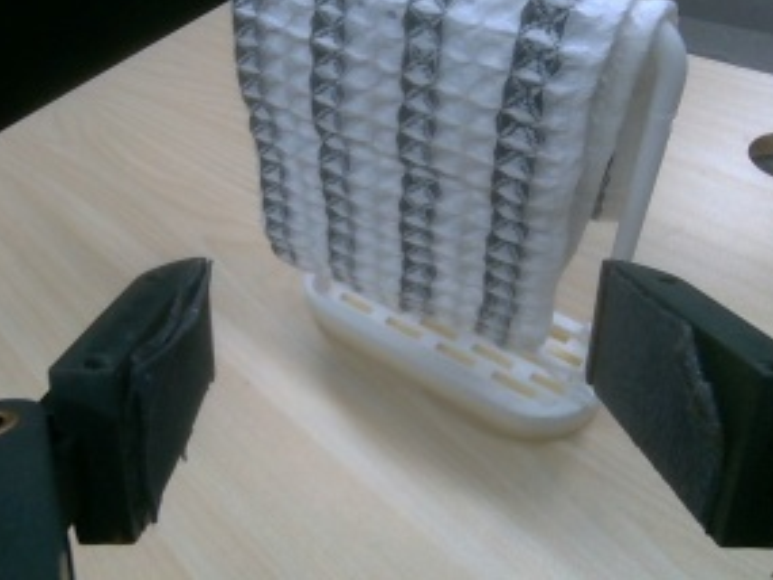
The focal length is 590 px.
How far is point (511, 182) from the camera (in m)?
0.188
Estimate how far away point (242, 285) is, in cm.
36.5
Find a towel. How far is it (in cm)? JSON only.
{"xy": [438, 74], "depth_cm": 17.7}
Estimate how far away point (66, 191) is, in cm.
46.0
